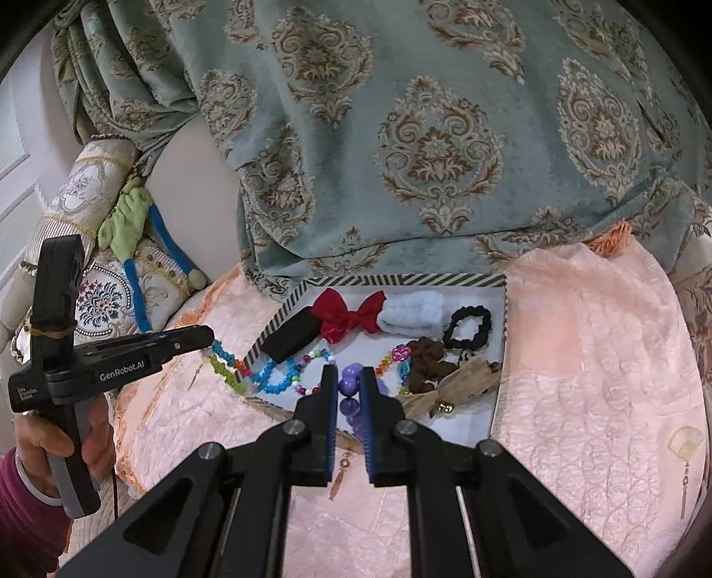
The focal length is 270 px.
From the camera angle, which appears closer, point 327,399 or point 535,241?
point 327,399

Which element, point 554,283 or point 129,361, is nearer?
point 129,361

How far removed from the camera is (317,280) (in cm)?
46.4

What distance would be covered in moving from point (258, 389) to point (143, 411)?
0.347 meters

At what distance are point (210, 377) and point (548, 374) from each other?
0.515m

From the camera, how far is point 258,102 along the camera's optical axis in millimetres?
435

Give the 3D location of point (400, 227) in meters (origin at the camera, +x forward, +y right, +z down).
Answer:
(0.421, 0.092, -0.124)

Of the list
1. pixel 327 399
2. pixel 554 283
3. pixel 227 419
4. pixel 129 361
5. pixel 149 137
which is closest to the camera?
pixel 327 399

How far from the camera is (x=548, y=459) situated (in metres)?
0.158

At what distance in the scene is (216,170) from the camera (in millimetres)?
594

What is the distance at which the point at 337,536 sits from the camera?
0.183 meters

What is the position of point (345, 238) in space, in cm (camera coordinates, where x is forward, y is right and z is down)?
(48.6, 0.3, -11.9)

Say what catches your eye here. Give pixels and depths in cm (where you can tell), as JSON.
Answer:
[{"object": "striped-rim tray", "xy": [401, 281], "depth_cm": 38.1}, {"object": "purple bead bracelet", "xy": [349, 389]}]

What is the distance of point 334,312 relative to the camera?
1.256 ft

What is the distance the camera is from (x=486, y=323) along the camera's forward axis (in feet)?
0.936

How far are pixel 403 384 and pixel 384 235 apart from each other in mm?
256

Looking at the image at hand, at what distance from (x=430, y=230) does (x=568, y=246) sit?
0.715 feet

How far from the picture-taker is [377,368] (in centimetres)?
31.6
